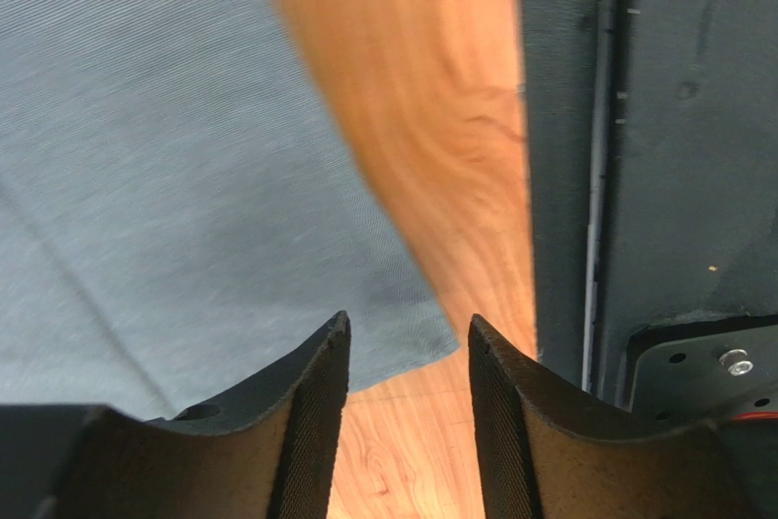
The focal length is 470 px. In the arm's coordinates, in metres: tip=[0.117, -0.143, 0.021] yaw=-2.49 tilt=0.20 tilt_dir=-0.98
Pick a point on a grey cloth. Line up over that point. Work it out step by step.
Grey cloth: at (168, 231)
Where the gripper would land: (409, 286)
Offset right in the image ≈ -0.075 m
Offset up in the image ≈ 0.026 m
Image right, in the arm's axes = (cos(yaw), sin(yaw)) = (cos(-2.49), sin(-2.49)) = (-0.795, -0.606)
Image up, in the arm's axes = (-sin(yaw), cos(yaw)) = (0.606, -0.795)
Move = offset right × image right + offset up × image up = -0.075 × (-0.795, -0.606) + 0.026 × (0.606, -0.795) = (0.075, 0.025) m
Target = tip + move = (0.117, -0.143) + (0.075, 0.025) = (0.192, -0.118) m
Length of the move = √(0.075² + 0.025²) = 0.079 m
Already lined up (within 0.02 m)? 0.079 ≥ 0.02, so no
